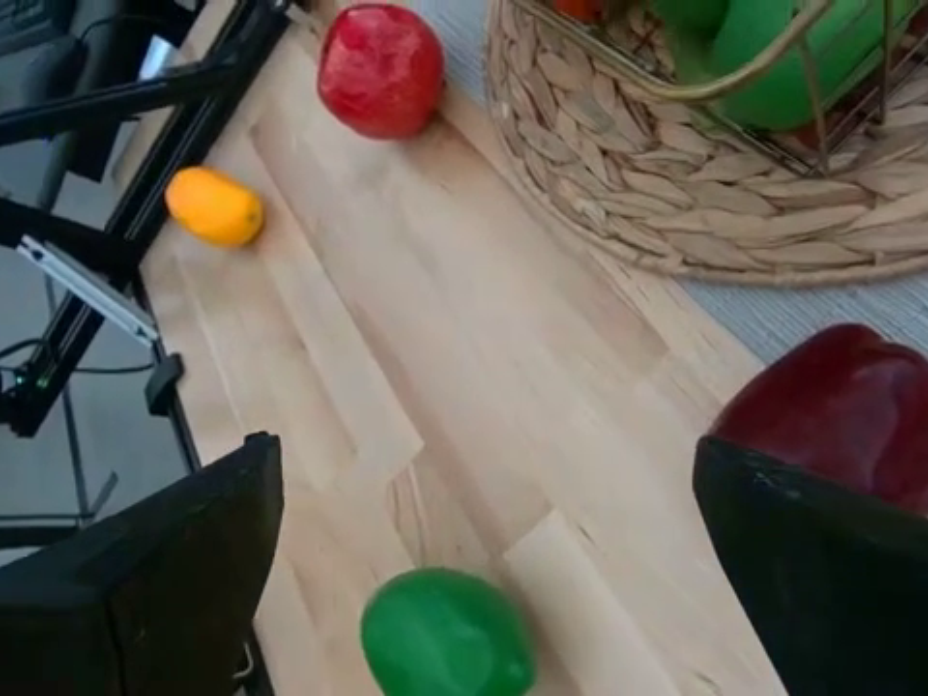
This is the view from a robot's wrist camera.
need width of the orange fruit near (215,205) Around 5.3 centimetres.
The orange fruit near (215,205) vs the dark red pepper near (851,408), which is nearer the lens? The dark red pepper.
Find the real distance, not the image one, between the dark red pepper near (851,408) and the orange fruit near (215,205). Around 45.7 centimetres.
